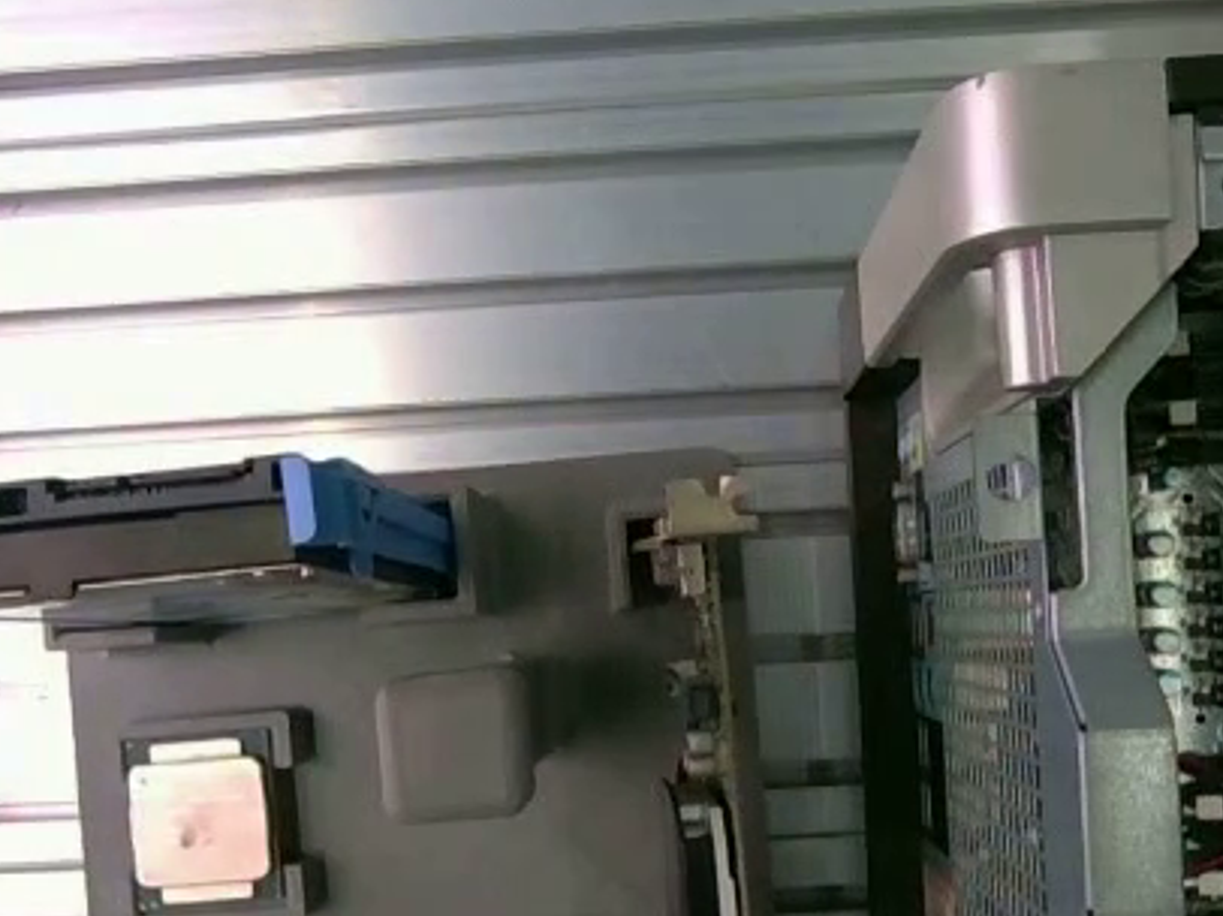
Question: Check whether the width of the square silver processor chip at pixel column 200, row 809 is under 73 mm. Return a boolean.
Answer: True

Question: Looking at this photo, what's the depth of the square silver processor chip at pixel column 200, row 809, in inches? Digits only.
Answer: 14.3

